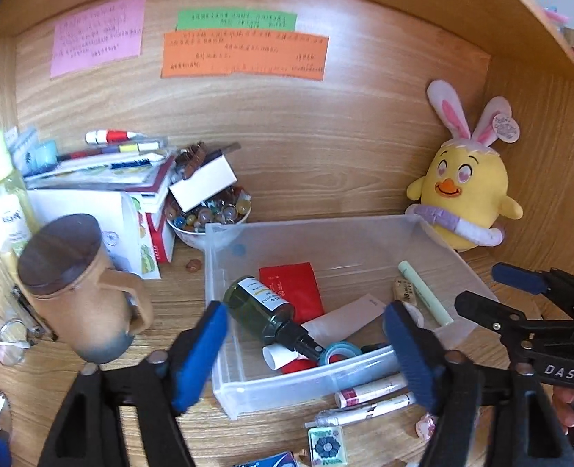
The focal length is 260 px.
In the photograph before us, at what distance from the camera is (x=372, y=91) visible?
1.059ft

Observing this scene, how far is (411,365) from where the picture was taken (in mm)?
74

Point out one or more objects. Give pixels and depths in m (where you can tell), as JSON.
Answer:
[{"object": "bench", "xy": [205, 437], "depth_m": 0.150}, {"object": "clear bin", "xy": [307, 381]}]

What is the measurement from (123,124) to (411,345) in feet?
1.230

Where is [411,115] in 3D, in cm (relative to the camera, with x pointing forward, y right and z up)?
(35.3, 19.6, 19.2)

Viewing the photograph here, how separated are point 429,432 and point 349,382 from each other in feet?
0.295

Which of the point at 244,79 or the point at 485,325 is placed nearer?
the point at 485,325

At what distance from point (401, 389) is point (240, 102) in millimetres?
368

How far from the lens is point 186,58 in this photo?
0.817 ft

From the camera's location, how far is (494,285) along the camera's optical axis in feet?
1.003

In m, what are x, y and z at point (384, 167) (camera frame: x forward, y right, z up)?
(0.404, 0.162, 0.111)

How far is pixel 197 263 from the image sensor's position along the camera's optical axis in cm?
30.6

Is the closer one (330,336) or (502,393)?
(502,393)

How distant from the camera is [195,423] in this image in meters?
0.160

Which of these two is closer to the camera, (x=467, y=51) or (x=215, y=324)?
(x=215, y=324)

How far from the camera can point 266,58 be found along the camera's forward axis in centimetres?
27.2

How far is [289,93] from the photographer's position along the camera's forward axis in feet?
1.008

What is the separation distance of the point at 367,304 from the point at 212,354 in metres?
0.212
